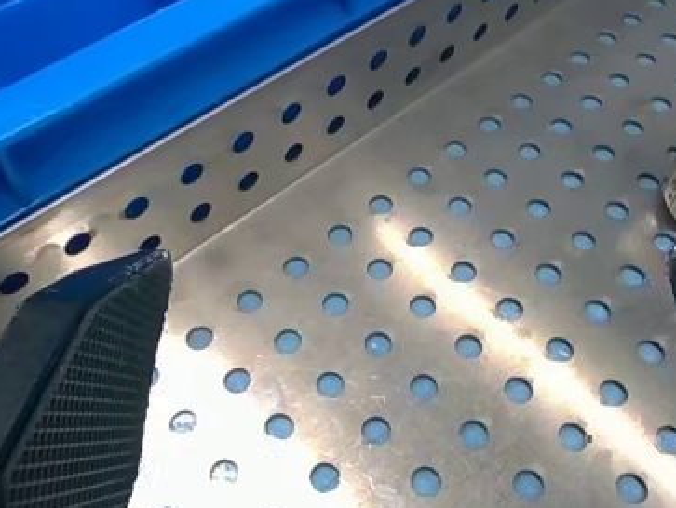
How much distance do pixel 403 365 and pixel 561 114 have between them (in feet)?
0.349

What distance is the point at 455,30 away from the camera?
0.233m

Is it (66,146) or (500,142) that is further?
(500,142)

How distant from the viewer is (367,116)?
8.99 inches

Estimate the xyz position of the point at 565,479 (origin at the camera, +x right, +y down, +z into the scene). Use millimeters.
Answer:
(53, 53, 177)

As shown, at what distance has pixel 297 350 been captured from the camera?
196 millimetres

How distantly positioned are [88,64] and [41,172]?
28 millimetres

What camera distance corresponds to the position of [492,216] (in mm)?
219

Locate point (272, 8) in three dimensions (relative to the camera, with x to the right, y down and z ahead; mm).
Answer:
(-17, -65, 190)

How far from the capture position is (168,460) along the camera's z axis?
180mm

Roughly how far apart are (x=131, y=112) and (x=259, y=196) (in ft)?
0.167

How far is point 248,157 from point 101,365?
0.425 ft

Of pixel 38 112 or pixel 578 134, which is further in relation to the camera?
pixel 578 134

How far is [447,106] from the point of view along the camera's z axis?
0.797 feet

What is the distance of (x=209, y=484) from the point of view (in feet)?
0.583

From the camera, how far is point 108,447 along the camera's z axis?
0.078 metres

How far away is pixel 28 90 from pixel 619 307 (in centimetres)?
15.9

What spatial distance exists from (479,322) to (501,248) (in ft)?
0.084

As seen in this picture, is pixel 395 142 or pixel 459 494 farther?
pixel 395 142

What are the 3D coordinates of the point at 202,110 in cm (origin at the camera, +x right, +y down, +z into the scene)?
(-3.5, -3.8, 18.9)

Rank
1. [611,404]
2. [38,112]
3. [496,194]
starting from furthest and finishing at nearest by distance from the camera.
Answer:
[496,194]
[611,404]
[38,112]

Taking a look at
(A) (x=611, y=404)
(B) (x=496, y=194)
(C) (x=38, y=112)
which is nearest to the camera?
(C) (x=38, y=112)

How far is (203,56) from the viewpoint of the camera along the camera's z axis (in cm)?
18.1
